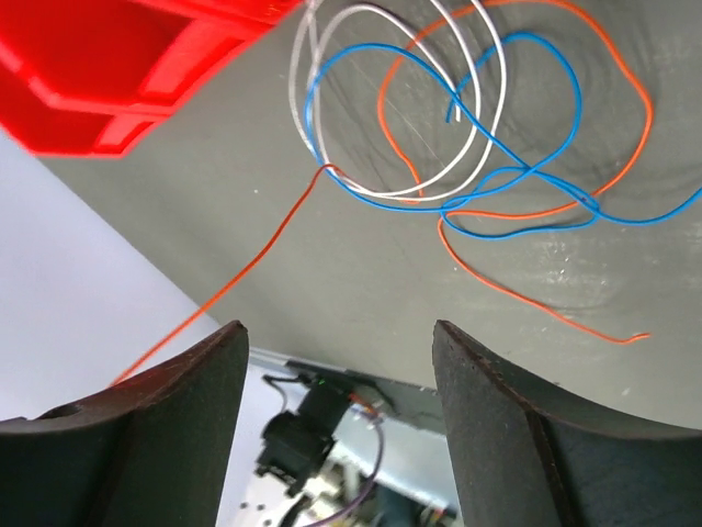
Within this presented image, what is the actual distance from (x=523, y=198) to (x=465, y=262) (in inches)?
2.83

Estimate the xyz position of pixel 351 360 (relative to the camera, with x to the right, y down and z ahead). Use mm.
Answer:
(1, 117, 541)

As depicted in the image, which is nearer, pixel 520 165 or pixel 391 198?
pixel 520 165

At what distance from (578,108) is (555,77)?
0.016 m

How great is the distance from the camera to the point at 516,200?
0.727 feet

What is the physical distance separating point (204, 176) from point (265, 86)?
0.487 feet

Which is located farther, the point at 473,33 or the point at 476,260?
the point at 476,260

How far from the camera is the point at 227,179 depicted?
14.10 inches

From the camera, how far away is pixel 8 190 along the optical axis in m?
0.612

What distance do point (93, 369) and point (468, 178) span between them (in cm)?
69.5

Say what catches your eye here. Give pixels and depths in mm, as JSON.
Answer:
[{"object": "table", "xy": [363, 276], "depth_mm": 364}]

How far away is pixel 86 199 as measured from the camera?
0.603m

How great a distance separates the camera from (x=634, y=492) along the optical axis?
0.167 feet

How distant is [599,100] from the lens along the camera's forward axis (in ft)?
0.539

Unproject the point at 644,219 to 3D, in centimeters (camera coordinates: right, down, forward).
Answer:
(13.2, -2.2, 19.1)

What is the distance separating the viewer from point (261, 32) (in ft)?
0.598

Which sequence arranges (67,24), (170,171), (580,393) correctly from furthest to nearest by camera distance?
(170,171)
(580,393)
(67,24)

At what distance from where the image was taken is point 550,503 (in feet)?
0.212
